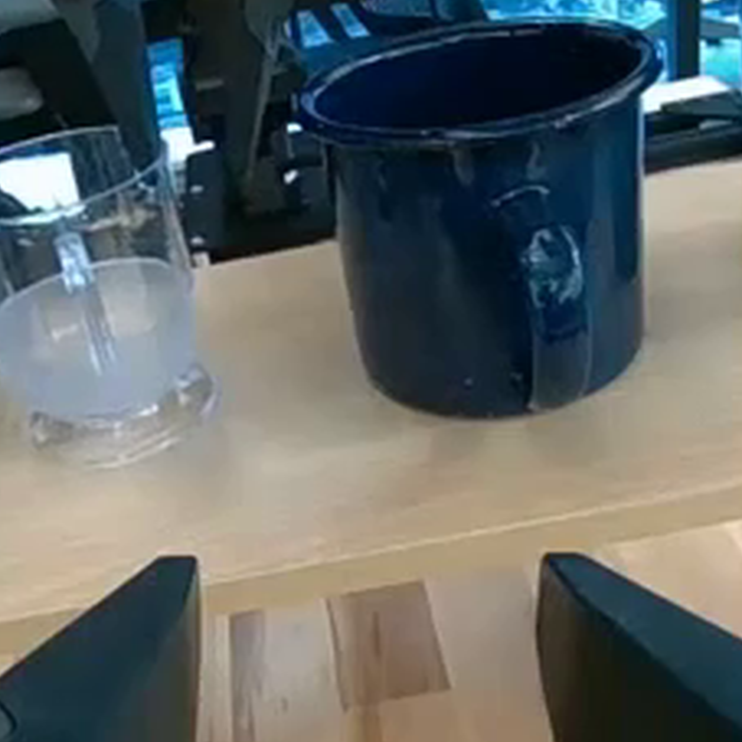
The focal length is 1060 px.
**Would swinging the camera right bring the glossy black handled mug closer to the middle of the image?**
yes

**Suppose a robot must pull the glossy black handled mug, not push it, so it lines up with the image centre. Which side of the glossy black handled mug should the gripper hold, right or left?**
left

